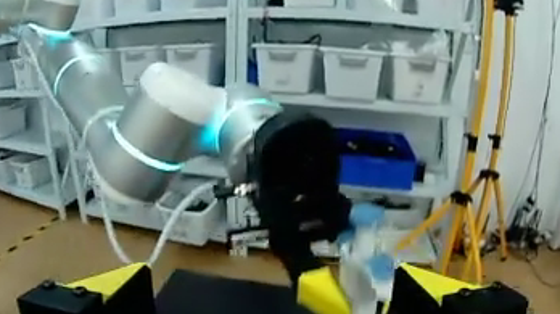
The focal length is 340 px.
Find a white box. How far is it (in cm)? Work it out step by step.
Position in the image: (285, 63)
Opposite edges: (258, 68), (312, 68)
Size in pixels = 312 − 258 = 54 px
Real size ≈ 25.5 cm
Depth = focal length × real size / size in pixels = 340 × 25.5 / 54 = 160.6 cm
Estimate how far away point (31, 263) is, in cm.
159.4
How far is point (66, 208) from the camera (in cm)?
230.4
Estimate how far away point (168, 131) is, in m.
0.350
